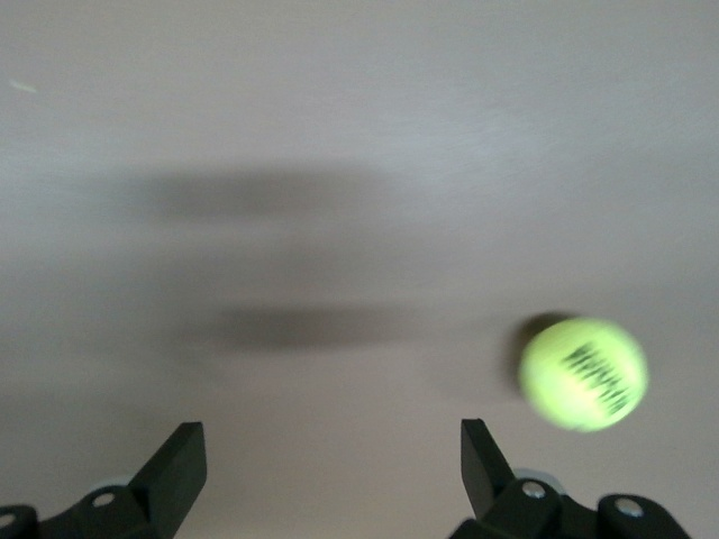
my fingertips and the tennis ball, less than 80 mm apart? no
